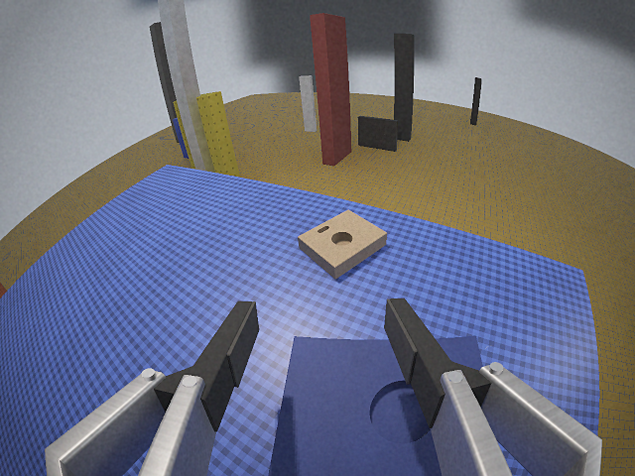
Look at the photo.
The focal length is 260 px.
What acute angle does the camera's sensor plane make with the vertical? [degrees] 40
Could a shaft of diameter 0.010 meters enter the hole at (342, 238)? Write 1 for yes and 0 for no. 1
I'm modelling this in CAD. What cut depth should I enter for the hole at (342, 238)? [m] 0.009
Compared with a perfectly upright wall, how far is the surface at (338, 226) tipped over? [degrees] 89
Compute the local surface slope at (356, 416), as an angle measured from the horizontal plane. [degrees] 0
